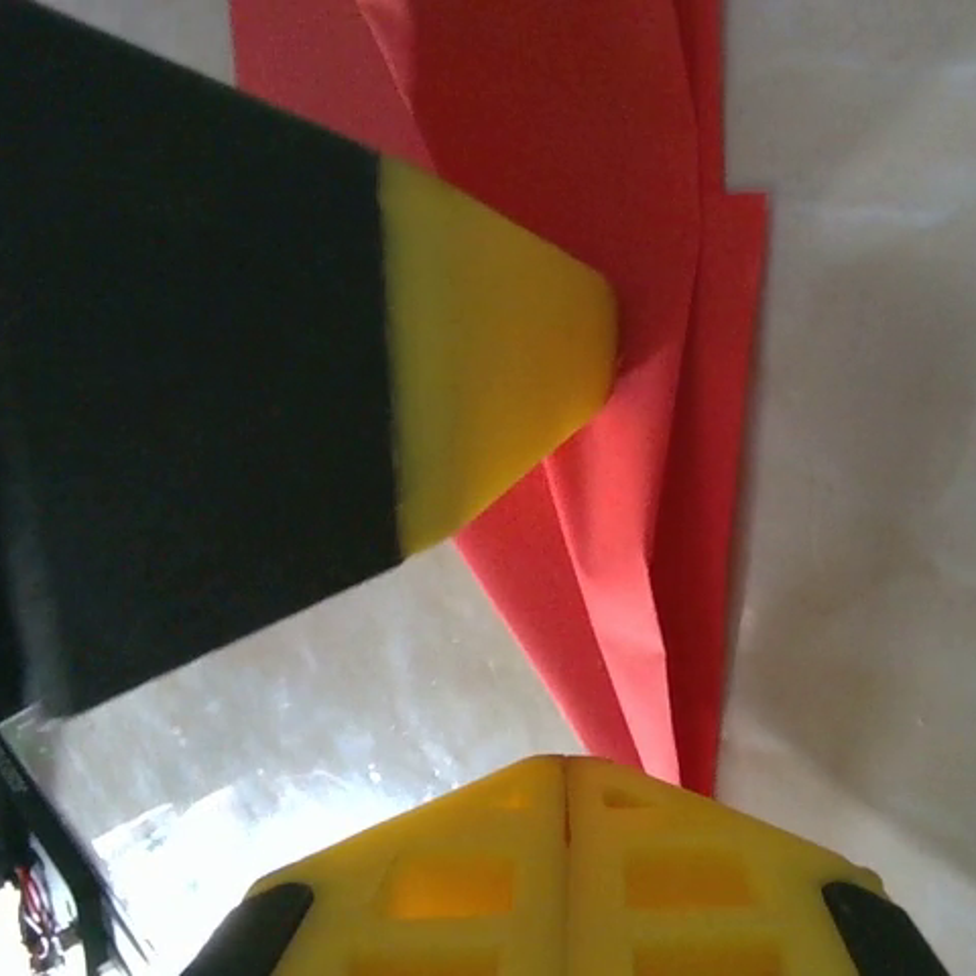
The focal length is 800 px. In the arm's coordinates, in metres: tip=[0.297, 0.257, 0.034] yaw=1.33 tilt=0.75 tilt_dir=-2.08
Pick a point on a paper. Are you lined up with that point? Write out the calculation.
Paper: pixel (619, 306)
Spot straight below the gripper: (662, 728)
Offset right in the picture ≈ -0.008 m
Offset up in the picture ≈ 0.055 m
Picture right, in the arm's axes = (cos(yaw), sin(yaw)) = (cos(1.33), sin(1.33)) = (0.238, 0.971)
Picture up, in the arm's axes = (-sin(yaw), cos(yaw)) = (-0.971, 0.238)
Move = offset right × picture right + offset up × picture up = -0.008 × (0.238, 0.971) + 0.055 × (-0.971, 0.238) = (-0.055, 0.005) m
Target = tip + move = (0.297, 0.257) + (-0.055, 0.005) = (0.242, 0.262) m
Length of the move = √((-0.055)² + 0.005²) = 0.055 m
Lined up (within 0.02 m)? 0.055 ≥ 0.02, so no
